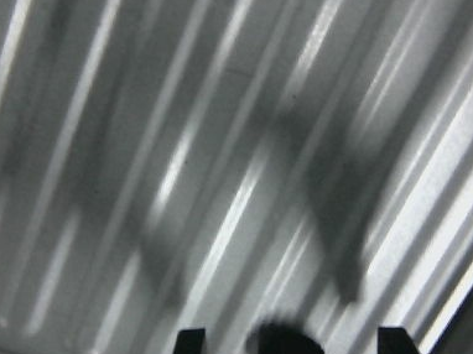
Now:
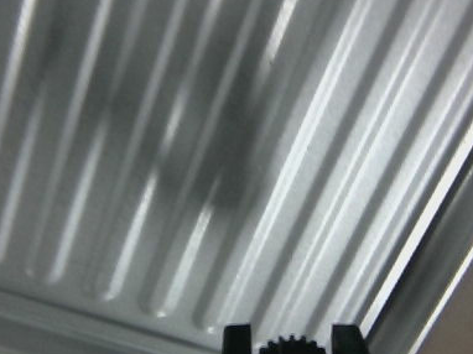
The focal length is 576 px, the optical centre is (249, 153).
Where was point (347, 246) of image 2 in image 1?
[368, 311]
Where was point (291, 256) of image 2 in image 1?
[304, 319]
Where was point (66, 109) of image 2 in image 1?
[55, 141]
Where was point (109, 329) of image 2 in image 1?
out of view
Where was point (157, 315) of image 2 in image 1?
out of view
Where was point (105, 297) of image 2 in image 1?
out of view
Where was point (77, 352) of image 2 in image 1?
out of view
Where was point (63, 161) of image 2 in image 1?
[49, 199]
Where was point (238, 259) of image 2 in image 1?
[243, 319]
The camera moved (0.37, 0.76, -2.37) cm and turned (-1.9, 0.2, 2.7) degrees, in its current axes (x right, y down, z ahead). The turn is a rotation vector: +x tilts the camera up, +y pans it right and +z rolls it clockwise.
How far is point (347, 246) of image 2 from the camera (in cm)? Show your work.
Same point in image 1: (368, 311)
Lens distortion: small
Corrected for the turn = (368, 311) rotated by (1.9, -0.2, -2.7) degrees = (372, 285)
Parallax in y = 285 - 246 = 39 px
Pixels from centre = 285 - 153 = 132 px
Depth = (focal length * move down - pixels from centre * move ahead) / parallax = (576 * 0.76 - 132 * (-2.37)) / 39 = (437.76 - (-312.84)) / 39 = 750.6 / 39 = 19.2 cm
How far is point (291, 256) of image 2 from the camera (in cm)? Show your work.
Same point in image 1: (304, 319)
Lens distortion: small
Corrected for the turn = (304, 319) rotated by (1.9, -0.2, -2.7) degrees = (309, 296)
Parallax in y = 296 - 256 = 40 px
Pixels from centre = 296 - 153 = 143 px
Depth = (focal length * move down - pixels from centre * move ahead) / parallax = (576 * 0.76 - 143 * (-2.37)) / 40 = (437.76 - (-338.91)) / 40 = 776.67 / 40 = 19.4 cm
